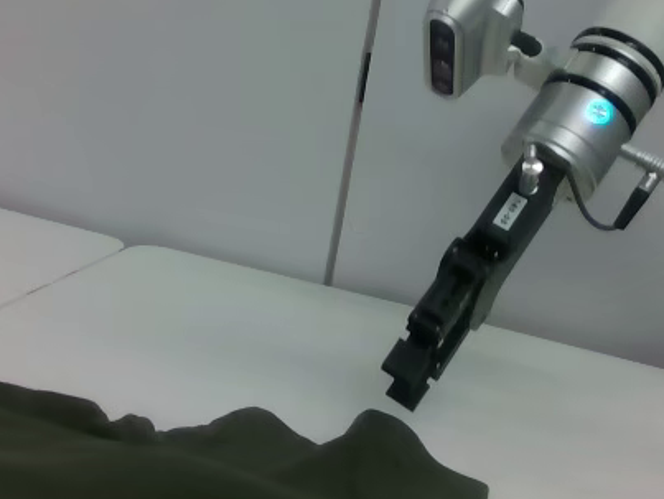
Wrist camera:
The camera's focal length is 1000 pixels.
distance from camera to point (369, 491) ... 50.0 cm
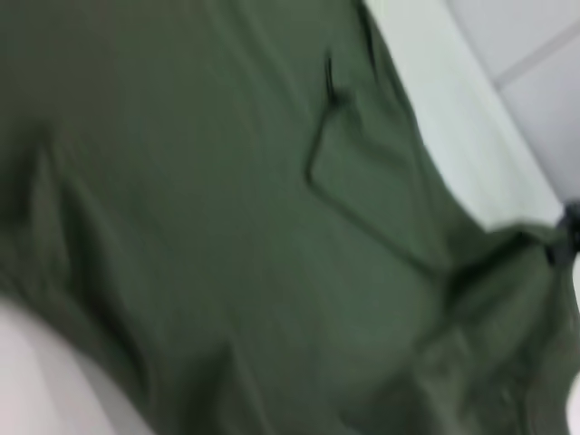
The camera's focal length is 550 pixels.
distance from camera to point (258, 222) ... 35.7 cm
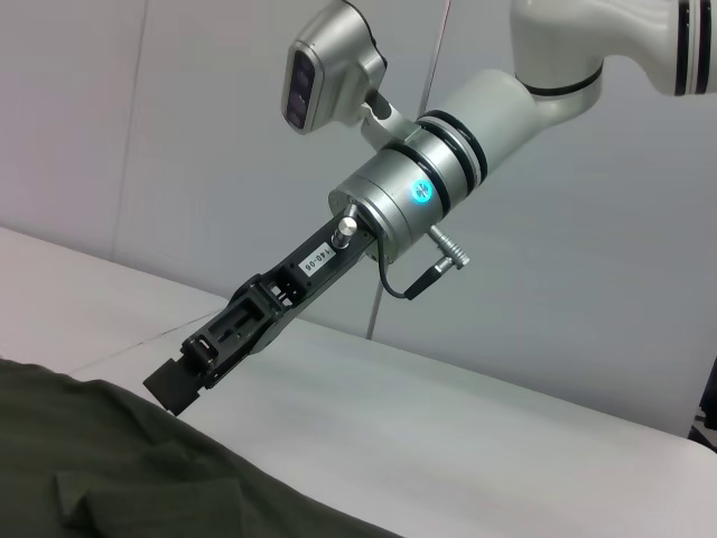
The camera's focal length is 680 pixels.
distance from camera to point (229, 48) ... 83.8 cm
